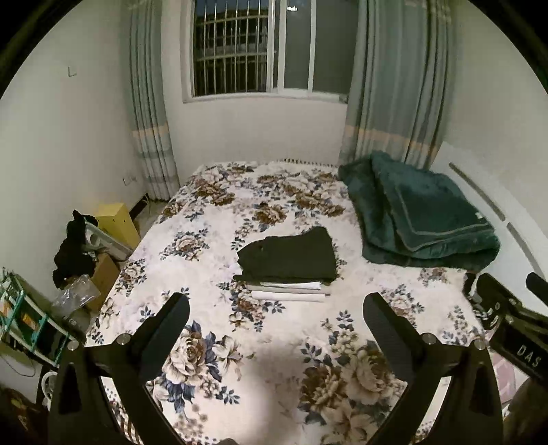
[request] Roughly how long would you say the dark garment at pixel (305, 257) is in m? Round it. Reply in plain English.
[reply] Around 0.32 meters long.
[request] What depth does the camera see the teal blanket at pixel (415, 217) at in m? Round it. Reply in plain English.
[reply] The teal blanket at pixel (415, 217) sits about 0.75 meters away.
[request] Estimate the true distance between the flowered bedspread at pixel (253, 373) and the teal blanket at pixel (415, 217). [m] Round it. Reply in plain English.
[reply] Straight line: 0.86 meters.
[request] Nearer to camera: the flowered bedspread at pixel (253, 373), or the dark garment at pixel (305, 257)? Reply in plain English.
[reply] The flowered bedspread sits closer.
